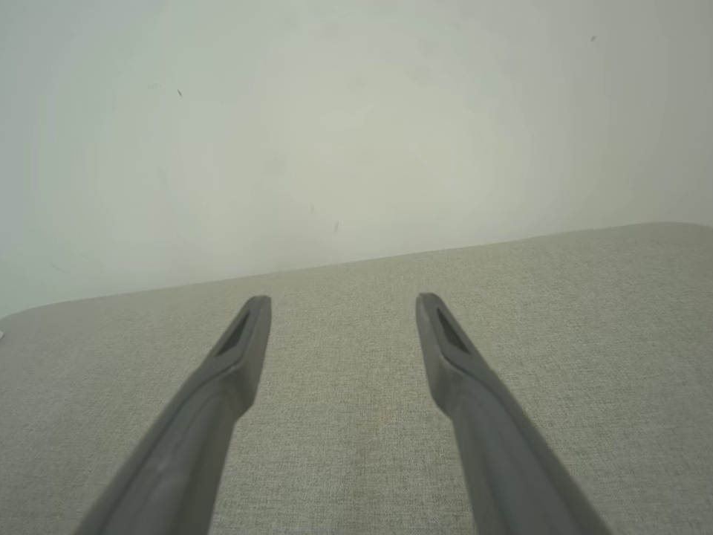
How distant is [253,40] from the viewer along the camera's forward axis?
0.52 m

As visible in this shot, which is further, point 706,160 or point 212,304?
point 706,160

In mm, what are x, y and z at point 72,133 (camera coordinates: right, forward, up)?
(-469, 603, 222)

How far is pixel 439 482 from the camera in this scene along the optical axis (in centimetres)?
18.9

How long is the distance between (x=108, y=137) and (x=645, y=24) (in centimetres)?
78.7

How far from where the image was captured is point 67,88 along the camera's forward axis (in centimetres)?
57.6

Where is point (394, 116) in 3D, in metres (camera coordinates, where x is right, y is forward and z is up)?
(0.055, 0.538, 0.217)

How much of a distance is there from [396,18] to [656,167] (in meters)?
0.42

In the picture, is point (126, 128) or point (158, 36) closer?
point (158, 36)

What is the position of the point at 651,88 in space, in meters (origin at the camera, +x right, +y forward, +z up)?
(0.394, 0.485, 0.239)

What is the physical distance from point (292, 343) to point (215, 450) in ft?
0.83

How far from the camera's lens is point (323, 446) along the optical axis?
22.1cm

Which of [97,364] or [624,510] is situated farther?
[97,364]

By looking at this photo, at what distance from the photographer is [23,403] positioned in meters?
0.32

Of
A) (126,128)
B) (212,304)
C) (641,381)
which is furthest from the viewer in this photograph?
(126,128)

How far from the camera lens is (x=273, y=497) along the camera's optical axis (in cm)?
19.8

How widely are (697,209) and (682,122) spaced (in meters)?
0.14

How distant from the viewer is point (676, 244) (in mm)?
366

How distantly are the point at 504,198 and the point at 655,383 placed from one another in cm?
39.6

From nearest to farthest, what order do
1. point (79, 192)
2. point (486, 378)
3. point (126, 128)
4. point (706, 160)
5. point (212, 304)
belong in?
point (486, 378), point (212, 304), point (706, 160), point (126, 128), point (79, 192)

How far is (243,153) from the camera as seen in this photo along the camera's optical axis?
1.918ft

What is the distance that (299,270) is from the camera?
47.4 cm

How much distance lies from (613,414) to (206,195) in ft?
2.02
